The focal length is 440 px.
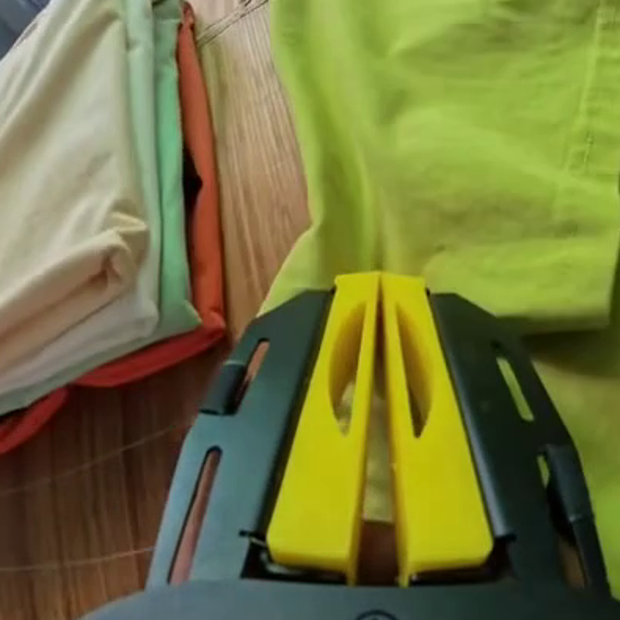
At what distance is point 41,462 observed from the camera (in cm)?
25.1

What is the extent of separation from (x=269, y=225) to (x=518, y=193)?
11.8 cm

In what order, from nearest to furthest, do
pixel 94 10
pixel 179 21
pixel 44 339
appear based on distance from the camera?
pixel 44 339, pixel 94 10, pixel 179 21

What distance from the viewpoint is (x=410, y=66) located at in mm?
195

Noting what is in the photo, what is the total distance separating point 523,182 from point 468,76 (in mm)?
72

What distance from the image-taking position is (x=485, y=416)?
0.254 feet

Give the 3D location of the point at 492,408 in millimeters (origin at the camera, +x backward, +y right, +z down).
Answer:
(-79, 34, 19)

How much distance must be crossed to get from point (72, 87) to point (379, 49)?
194 millimetres

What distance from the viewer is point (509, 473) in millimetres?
68

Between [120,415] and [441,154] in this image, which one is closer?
[441,154]

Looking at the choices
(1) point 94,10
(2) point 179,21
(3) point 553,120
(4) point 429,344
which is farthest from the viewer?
(2) point 179,21

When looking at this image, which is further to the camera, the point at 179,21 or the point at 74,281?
the point at 179,21

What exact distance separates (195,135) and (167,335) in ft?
0.42

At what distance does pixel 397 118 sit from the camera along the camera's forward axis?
18.5 centimetres

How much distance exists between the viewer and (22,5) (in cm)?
127.7

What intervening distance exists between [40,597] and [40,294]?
192mm

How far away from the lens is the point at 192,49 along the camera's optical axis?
31.4cm

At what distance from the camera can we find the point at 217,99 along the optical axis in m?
0.28

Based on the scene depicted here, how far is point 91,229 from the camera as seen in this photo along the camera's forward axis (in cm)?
19.5

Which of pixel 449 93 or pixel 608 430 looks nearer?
pixel 608 430

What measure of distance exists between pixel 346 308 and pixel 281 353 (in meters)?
0.02

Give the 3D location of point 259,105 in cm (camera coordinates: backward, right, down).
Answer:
(-25.5, -3.4, -12.4)

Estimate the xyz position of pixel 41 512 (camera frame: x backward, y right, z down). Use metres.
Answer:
(-0.237, -0.170, 0.125)
